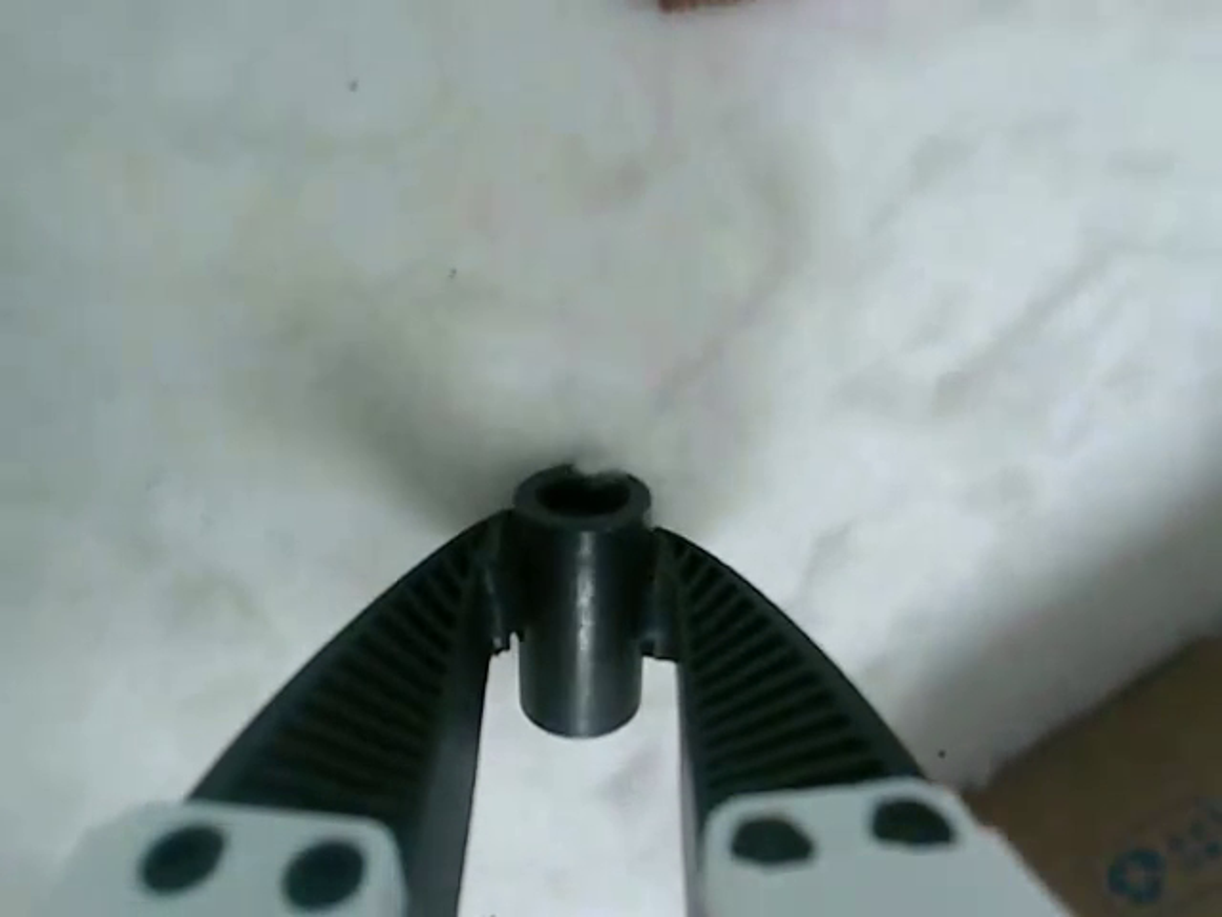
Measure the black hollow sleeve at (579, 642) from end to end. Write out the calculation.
Actual size ≈ 4.1 cm
Endpoints: (579, 474), (579, 736)
Size in pixels = 736 - 474 = 262 px
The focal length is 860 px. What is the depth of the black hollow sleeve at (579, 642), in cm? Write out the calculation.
Distance = focal length · actual size / size in pixels = 860 · 4.1 / 262 = 13.5 cm
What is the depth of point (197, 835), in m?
0.076
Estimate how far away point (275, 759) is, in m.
0.089
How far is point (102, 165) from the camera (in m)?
0.114
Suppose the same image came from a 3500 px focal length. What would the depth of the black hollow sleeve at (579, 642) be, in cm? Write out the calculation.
Distance = focal length · actual size / size in pixels = 3500 · 4.1 / 262 = 54.8 cm
